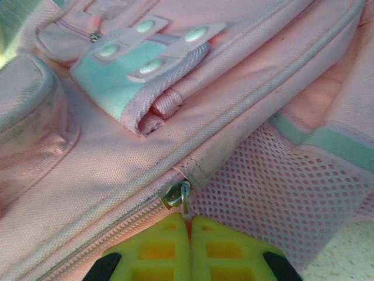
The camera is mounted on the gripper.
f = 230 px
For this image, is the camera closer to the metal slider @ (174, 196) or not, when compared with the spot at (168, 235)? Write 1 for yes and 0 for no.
0

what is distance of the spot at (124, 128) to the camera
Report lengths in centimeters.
Approx. 12.0 cm

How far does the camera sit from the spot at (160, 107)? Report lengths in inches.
Approx. 4.3 in

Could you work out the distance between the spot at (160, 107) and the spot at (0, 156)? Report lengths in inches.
Approx. 3.1 in

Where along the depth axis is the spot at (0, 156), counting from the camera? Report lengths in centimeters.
Approx. 10.8 cm

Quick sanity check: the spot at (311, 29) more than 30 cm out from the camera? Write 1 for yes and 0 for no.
0

